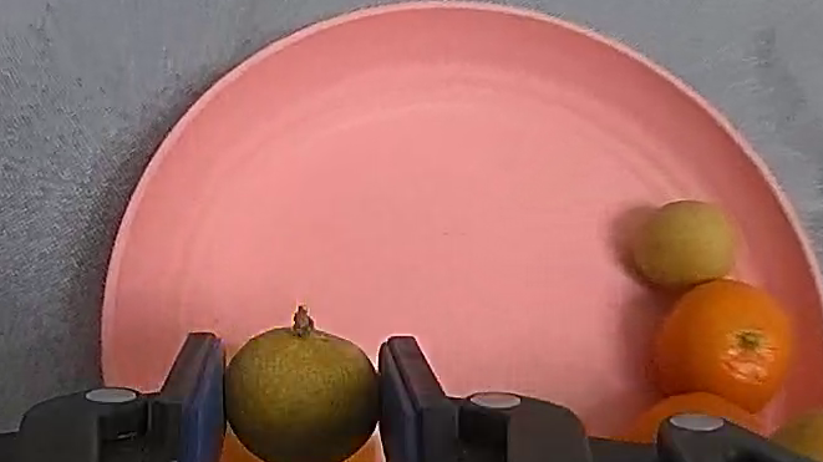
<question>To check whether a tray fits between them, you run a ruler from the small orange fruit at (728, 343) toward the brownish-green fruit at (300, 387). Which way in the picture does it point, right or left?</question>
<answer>Left.</answer>
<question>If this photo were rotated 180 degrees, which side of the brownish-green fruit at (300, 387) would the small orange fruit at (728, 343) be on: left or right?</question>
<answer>Left.</answer>
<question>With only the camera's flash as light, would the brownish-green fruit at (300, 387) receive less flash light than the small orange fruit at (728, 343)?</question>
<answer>No.</answer>
